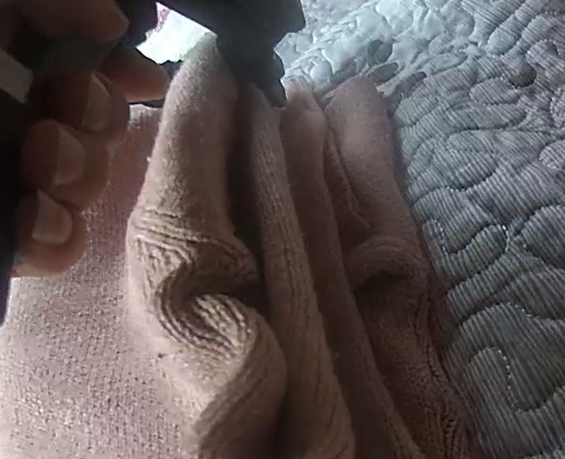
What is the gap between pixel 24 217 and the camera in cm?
8.8

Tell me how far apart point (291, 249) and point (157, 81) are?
8.1 centimetres

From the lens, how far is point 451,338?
15.5cm

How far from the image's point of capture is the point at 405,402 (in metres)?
0.14

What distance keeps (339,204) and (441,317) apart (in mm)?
64

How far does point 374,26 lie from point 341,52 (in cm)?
3.0

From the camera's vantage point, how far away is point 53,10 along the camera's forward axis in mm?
100

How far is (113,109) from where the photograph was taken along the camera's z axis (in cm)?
12.0

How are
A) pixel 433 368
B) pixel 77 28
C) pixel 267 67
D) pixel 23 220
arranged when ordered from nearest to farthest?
1. pixel 23 220
2. pixel 77 28
3. pixel 433 368
4. pixel 267 67

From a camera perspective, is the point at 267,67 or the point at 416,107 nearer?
the point at 267,67

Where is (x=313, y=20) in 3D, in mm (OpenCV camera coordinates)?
(26, -174, 396)

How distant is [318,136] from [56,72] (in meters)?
0.14

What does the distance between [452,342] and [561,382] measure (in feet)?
0.13

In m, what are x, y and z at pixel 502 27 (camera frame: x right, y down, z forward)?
(0.114, -0.110, 0.236)

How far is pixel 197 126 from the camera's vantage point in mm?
163

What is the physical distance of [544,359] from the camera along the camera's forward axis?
0.13 metres

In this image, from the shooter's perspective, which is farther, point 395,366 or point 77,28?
point 395,366

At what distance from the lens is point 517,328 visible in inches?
5.59

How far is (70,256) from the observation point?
0.10 m

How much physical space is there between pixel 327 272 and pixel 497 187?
0.07m

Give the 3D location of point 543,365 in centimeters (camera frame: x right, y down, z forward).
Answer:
(7.6, 3.7, 13.0)

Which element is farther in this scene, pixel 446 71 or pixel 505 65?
pixel 446 71

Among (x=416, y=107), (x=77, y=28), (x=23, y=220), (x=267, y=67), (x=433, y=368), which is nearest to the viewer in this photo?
(x=23, y=220)
